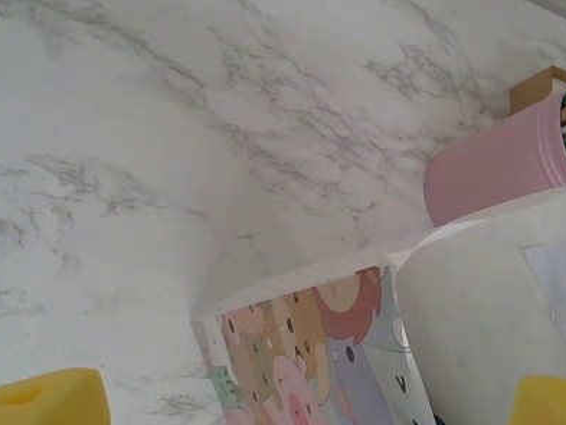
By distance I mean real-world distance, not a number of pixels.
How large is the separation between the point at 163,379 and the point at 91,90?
21.9 centimetres

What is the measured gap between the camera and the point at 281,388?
0.924 feet

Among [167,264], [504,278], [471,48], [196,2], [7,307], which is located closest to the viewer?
[504,278]

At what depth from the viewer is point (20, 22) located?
41.6 cm

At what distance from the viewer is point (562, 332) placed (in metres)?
0.265

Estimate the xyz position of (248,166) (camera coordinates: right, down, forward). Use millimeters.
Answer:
(-28, -37, 464)

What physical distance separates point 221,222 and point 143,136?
3.47 inches

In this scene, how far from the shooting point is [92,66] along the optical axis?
430mm

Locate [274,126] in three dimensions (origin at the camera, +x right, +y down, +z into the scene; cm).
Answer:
(-0.7, -7.4, 48.4)

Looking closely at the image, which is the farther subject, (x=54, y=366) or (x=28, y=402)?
(x=54, y=366)

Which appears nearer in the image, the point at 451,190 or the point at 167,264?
the point at 167,264

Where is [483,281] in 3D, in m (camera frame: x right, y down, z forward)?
(0.100, 0.034, 0.275)

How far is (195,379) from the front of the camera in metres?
0.405

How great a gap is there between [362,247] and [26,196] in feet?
0.881

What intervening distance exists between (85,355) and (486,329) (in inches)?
10.17

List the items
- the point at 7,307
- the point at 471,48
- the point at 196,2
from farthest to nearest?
the point at 471,48, the point at 196,2, the point at 7,307

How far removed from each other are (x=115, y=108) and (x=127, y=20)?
76 millimetres

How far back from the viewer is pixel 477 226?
0.705ft

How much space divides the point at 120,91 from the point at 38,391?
1.254ft

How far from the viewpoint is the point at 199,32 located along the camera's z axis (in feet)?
1.560

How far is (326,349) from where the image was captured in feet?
0.728

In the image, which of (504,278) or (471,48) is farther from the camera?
(471,48)

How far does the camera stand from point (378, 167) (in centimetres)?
51.9
